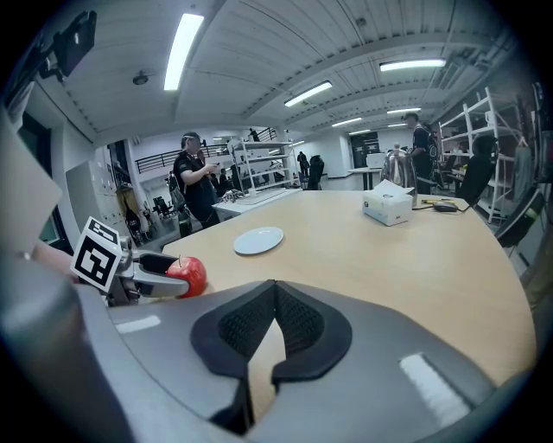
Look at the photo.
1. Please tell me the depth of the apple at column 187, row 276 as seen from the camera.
0.192m
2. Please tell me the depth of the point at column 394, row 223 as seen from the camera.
0.290m
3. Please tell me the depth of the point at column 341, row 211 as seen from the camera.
0.469m
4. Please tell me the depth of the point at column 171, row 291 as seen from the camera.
0.157m
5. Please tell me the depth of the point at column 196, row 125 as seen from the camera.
2.558m
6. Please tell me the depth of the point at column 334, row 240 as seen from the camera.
0.310m
